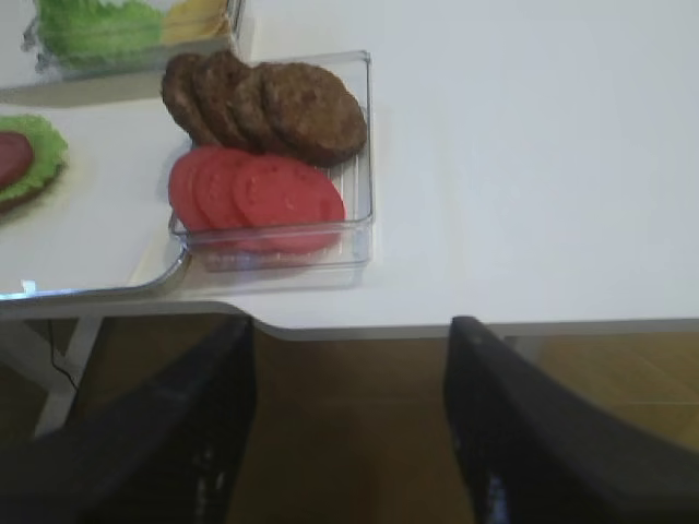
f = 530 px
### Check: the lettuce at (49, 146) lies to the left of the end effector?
yes

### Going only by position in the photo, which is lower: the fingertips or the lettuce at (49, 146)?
the fingertips

